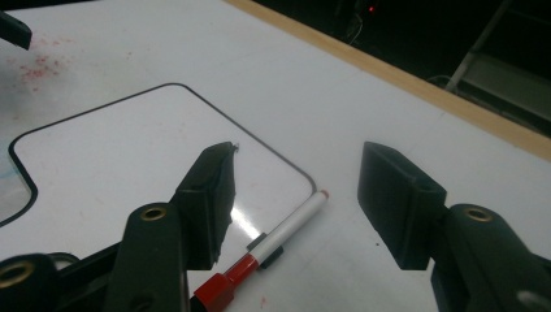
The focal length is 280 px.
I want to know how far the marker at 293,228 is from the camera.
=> 19.6 centimeters
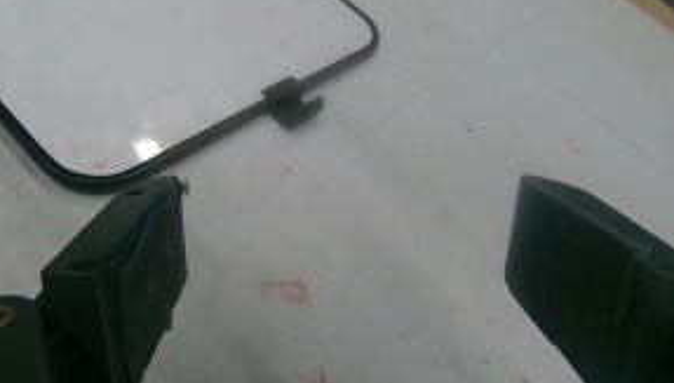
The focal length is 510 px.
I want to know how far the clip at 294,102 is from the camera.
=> 19.7 centimeters
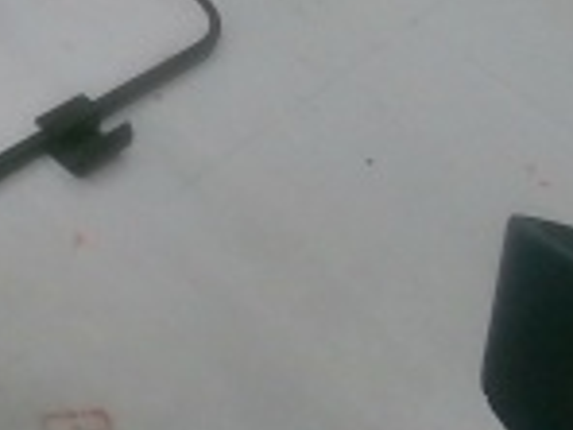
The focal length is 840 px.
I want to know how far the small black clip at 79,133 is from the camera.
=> 20.3 centimeters
